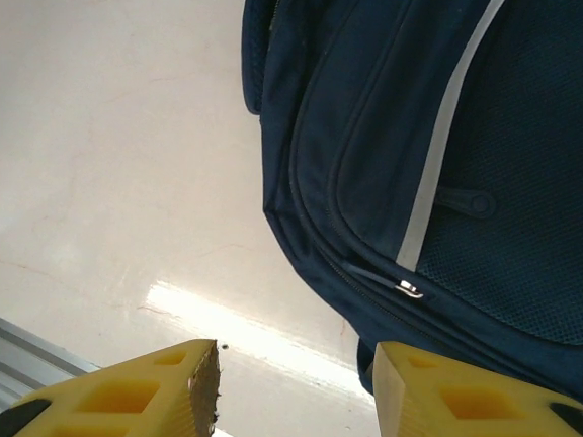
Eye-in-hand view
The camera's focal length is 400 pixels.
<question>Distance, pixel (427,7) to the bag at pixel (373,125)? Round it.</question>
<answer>About 3 inches, straight-line.</answer>
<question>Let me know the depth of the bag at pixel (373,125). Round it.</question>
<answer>I'd say 8 inches.</answer>
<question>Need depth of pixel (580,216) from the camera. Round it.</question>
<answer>About 7 inches.</answer>
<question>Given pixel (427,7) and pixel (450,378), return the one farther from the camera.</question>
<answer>I think pixel (427,7).</answer>
